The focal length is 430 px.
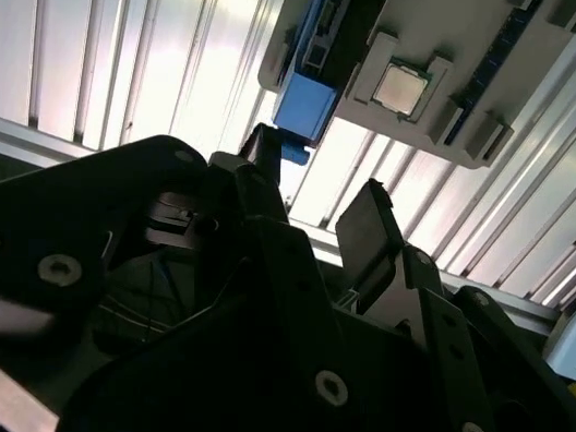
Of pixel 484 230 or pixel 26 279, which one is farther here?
pixel 484 230

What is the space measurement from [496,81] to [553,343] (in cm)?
29.4

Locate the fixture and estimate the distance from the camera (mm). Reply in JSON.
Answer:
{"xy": [465, 8], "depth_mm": 306}

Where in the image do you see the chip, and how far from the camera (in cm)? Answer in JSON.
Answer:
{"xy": [399, 87], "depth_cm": 33.1}

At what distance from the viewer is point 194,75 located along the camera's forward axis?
0.351 meters

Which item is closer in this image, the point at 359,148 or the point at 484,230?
the point at 359,148

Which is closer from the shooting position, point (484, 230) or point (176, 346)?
point (176, 346)

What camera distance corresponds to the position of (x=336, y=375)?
67 millimetres

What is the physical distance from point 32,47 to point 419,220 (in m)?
0.371

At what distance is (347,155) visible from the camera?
385mm

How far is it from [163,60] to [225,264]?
0.959 ft

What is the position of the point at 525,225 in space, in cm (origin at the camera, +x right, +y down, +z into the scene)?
(22.9, 0.9, 41.6)

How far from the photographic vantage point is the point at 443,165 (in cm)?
38.6

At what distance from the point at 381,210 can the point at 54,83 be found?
337mm

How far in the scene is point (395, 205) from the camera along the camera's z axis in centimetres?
41.1

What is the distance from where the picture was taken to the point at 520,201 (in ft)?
1.323

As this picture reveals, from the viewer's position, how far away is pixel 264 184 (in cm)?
11.3

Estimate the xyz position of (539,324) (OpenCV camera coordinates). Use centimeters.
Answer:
(28.3, 12.2, 48.6)

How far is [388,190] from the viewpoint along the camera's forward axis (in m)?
0.402
